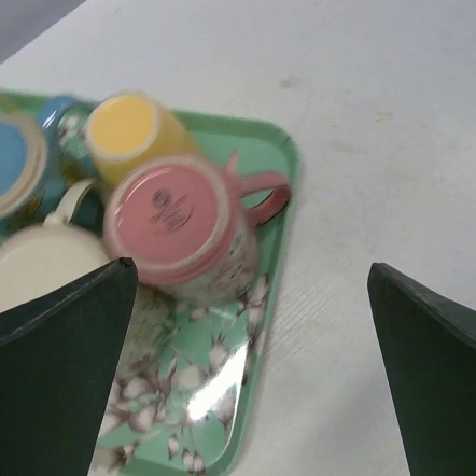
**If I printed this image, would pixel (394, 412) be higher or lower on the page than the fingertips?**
lower

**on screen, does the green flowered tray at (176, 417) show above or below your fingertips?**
below

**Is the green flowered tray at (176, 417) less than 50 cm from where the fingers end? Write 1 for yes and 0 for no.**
1

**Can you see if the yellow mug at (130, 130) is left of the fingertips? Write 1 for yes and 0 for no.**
1

